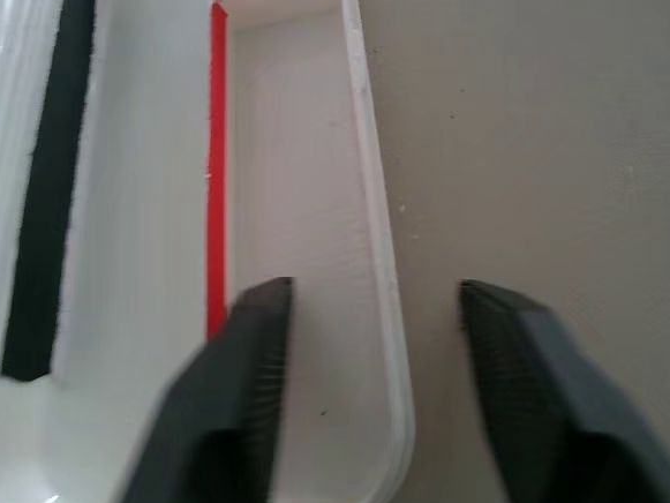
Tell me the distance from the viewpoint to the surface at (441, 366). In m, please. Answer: 0.095 m or so.
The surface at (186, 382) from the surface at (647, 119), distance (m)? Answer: About 0.120 m.
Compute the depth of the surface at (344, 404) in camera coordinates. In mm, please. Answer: Roughly 95 mm from the viewpoint.
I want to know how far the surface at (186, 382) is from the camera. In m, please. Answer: Roughly 0.070 m.
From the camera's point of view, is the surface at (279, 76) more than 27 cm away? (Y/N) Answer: N
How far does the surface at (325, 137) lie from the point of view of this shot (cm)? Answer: 12.2 cm or so.
